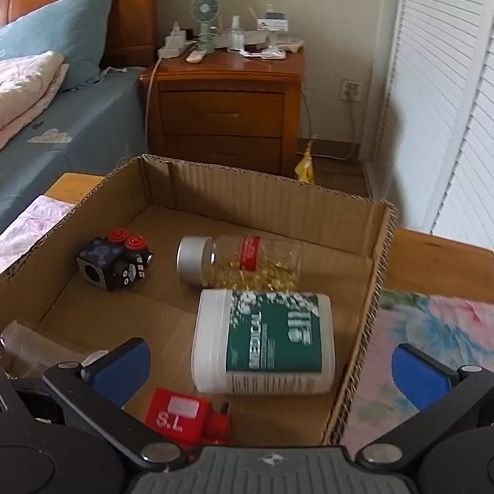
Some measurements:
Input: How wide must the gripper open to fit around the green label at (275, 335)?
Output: about 5.4cm
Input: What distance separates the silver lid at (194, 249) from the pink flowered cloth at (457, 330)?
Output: about 22.8cm
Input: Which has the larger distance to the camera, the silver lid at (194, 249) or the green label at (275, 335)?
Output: the silver lid
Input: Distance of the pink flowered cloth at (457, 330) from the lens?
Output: about 29.1cm
